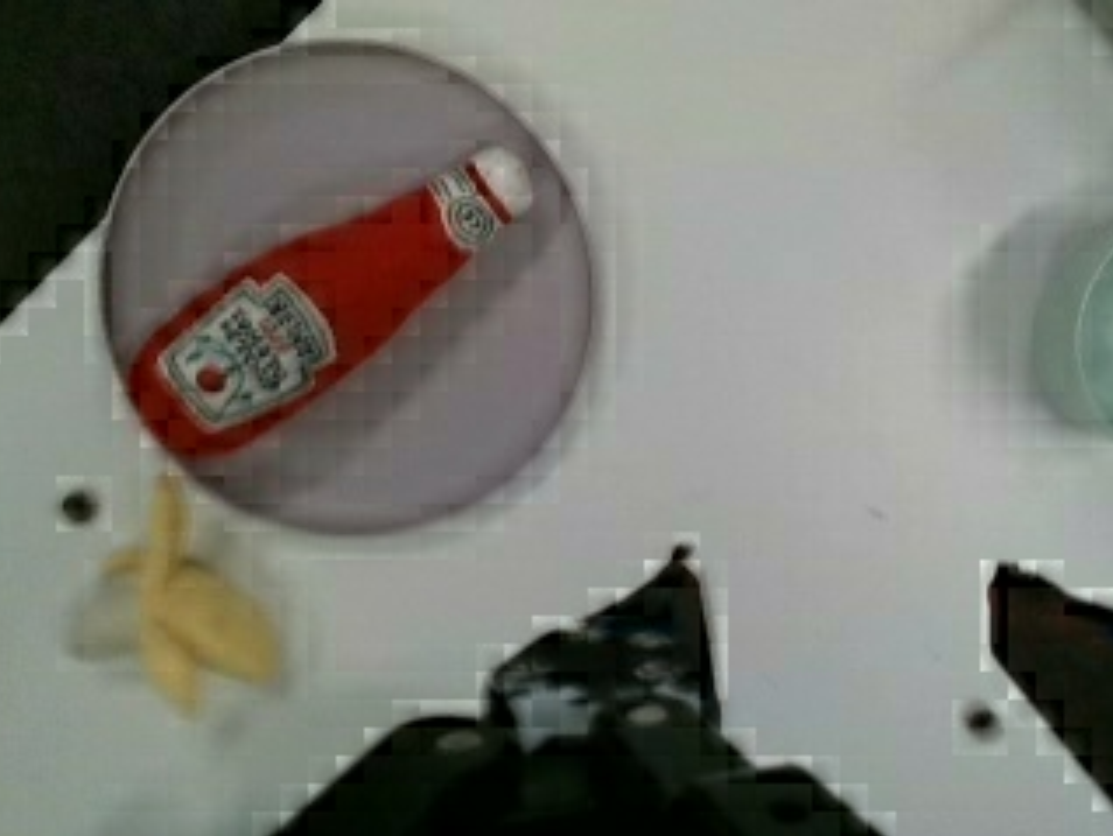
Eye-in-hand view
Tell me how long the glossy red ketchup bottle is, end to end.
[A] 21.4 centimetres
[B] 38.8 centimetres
[A] 21.4 centimetres

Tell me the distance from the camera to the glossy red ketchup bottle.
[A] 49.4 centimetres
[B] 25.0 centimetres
[A] 49.4 centimetres

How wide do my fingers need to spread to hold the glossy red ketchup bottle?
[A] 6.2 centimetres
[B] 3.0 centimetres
[A] 6.2 centimetres

